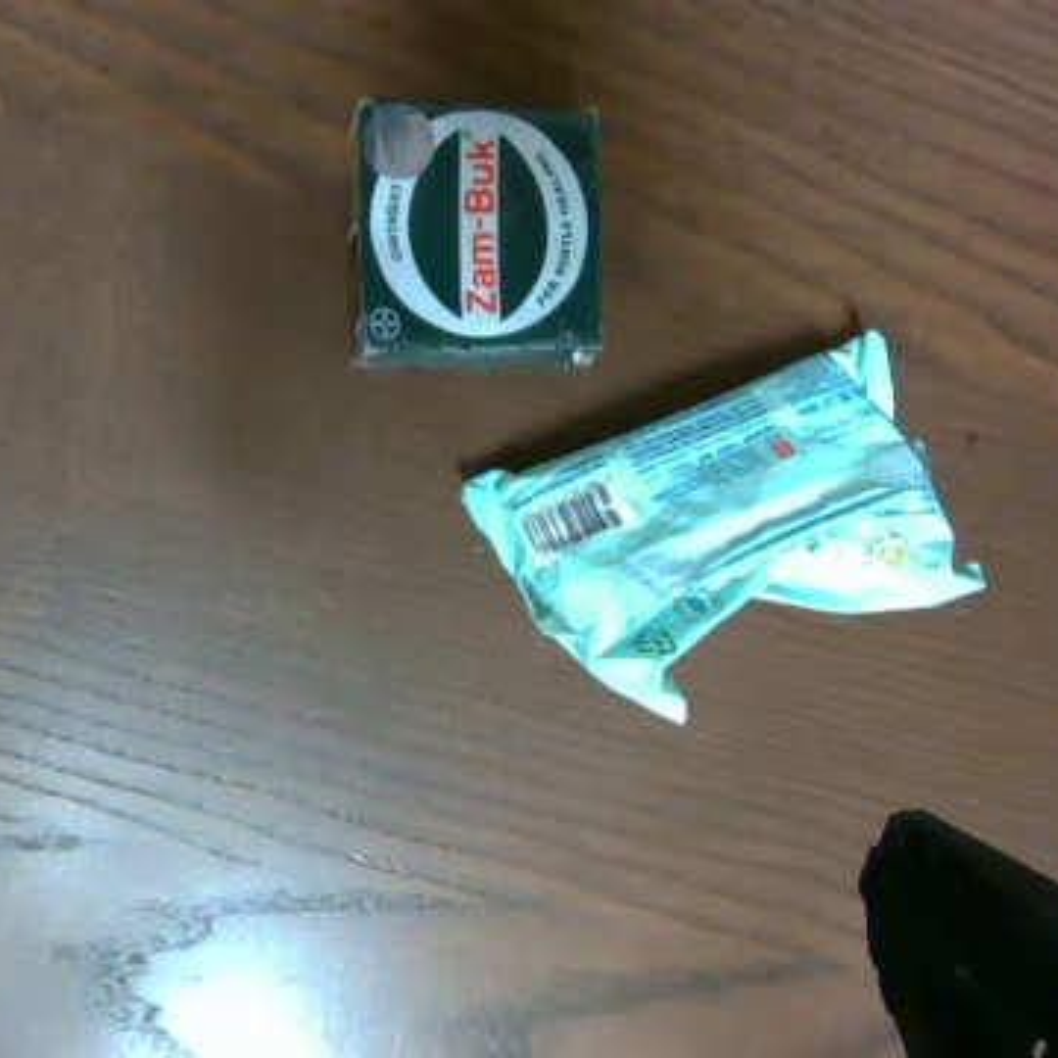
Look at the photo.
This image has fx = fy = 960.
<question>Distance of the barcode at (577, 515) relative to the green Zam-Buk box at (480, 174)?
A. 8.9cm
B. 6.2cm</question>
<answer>A</answer>
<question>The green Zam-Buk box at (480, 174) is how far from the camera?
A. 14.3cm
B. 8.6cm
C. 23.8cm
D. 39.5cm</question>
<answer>C</answer>
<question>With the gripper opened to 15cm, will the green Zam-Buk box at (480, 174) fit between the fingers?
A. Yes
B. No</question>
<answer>A</answer>
